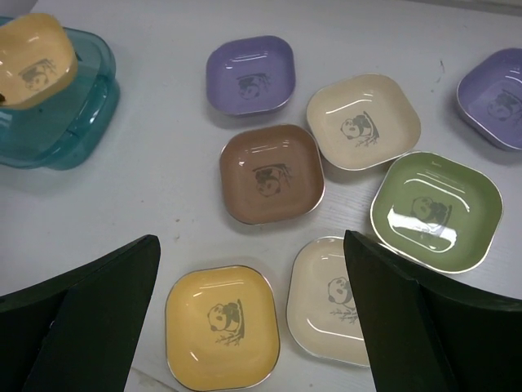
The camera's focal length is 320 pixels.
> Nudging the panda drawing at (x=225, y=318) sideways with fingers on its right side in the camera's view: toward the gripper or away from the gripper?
away from the gripper
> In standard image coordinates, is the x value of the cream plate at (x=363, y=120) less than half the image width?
no
